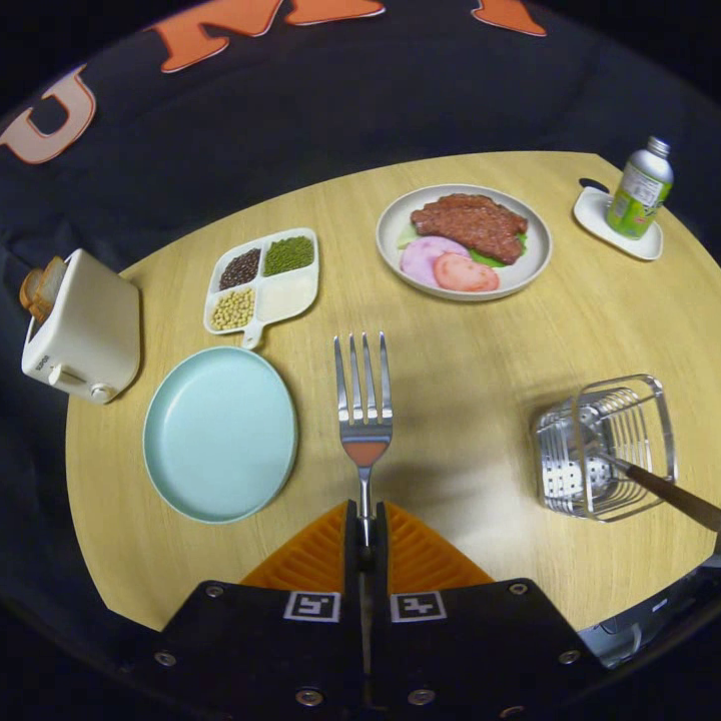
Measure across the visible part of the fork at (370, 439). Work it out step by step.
Physical span ≈ 2.3 cm
Opposite edges: (341, 442), (391, 438)
Apparent span = √((391 − 341)² + (442 − 438)²) = 50 px
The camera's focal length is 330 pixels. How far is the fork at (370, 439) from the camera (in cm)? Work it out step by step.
Depth = focal length × physical span ÷ apparent span = 330 × 2.3 ÷ 50 = 15.2 cm
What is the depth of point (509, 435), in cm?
27.4
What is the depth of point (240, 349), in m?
0.334
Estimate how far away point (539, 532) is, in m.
0.232
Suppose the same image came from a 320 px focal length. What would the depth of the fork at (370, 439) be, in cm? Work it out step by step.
Depth = focal length × physical span ÷ apparent span = 320 × 2.3 ÷ 50 = 14.7 cm
